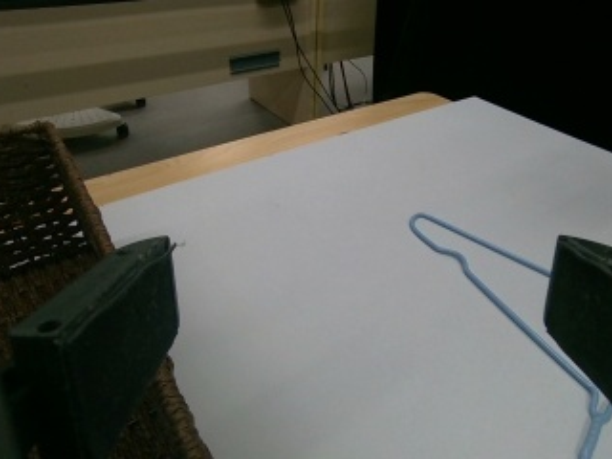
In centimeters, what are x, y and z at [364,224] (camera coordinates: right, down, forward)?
(5.8, -0.5, 41.1)

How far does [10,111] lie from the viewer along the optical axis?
3.956 ft

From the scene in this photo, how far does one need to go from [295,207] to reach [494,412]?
10.13 inches

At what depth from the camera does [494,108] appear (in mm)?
653

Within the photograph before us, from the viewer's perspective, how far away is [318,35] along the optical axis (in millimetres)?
1660

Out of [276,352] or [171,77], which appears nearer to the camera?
[276,352]

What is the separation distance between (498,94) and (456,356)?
0.946 m

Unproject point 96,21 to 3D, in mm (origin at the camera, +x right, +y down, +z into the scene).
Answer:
(-606, -601, 1212)

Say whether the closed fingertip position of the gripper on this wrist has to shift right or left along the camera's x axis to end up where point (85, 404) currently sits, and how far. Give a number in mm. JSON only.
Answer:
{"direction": "left", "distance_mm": 46}

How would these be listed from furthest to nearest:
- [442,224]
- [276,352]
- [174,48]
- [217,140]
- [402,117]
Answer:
[217,140]
[174,48]
[402,117]
[442,224]
[276,352]

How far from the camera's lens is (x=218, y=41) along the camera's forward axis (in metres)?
1.455

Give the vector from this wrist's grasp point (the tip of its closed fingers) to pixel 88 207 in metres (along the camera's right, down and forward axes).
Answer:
(-0.125, -0.019, 0.104)

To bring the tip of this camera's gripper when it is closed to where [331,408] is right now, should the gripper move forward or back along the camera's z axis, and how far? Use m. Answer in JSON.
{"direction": "forward", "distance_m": 0.148}

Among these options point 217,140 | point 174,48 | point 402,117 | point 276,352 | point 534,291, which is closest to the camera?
point 276,352

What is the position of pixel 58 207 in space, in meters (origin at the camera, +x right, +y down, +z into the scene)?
(-0.199, -0.018, 0.338)

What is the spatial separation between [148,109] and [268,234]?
189.3 cm

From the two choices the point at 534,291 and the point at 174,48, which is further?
the point at 174,48

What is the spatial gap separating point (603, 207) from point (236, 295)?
0.403 meters

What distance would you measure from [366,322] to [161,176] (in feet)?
1.049

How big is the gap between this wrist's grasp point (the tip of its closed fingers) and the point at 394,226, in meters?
0.306

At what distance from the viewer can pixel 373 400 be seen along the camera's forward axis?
0.872 ft

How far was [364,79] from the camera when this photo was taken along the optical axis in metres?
2.019

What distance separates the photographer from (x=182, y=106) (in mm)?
2091

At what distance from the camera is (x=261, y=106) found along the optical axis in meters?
2.100

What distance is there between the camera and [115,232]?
1.296 ft

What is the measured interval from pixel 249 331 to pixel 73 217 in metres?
0.178

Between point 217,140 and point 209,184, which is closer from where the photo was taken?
point 209,184
